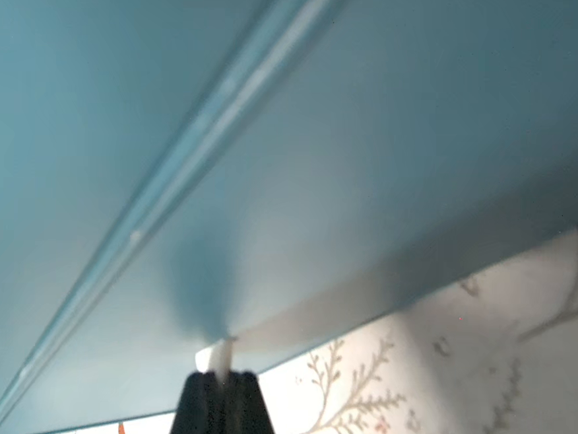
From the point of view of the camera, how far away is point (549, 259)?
8.9cm

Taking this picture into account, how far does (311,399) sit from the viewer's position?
134mm

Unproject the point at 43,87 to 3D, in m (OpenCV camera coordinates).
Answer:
(-0.021, -0.010, 0.034)

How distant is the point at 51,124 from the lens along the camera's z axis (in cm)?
3.6

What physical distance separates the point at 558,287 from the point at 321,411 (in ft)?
0.227

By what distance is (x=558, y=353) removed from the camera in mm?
88

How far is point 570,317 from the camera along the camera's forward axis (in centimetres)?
8.7

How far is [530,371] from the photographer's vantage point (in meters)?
0.091

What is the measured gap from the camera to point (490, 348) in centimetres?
9.7

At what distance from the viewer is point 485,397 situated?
0.320 feet

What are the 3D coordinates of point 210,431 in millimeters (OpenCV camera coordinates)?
(-14, 33, 81)

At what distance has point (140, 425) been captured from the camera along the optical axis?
0.743 feet

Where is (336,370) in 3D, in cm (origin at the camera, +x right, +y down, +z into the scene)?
(1.1, 3.7, 12.7)
